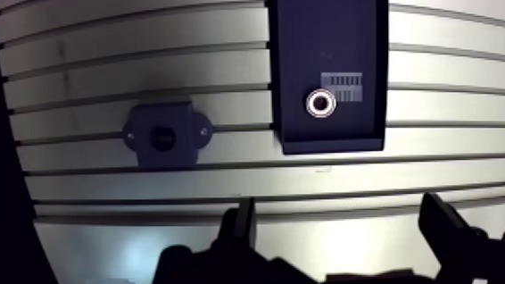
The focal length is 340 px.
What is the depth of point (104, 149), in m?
0.42
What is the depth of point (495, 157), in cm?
45.6
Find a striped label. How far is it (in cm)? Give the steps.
Location: (343, 83)
Edges: (341, 72), (341, 102)
Size in the image = 102 − 72 = 30 px
Actual size ≈ 3.6 cm
Depth = focal length × actual size ÷ size in the image = 340 × 3.6 ÷ 30 = 40.8 cm
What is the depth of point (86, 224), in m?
0.45
